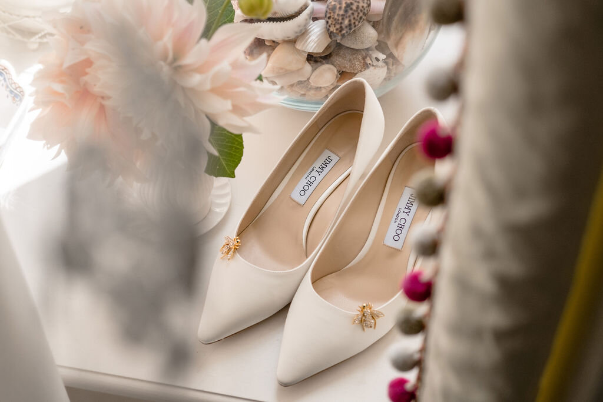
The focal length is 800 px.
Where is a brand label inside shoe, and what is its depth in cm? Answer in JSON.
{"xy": [401, 219], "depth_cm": 62.2}
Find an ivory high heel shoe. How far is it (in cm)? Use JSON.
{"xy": [358, 265], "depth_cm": 60.8}
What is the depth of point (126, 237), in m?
0.553
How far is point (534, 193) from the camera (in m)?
0.301
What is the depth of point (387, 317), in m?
0.549
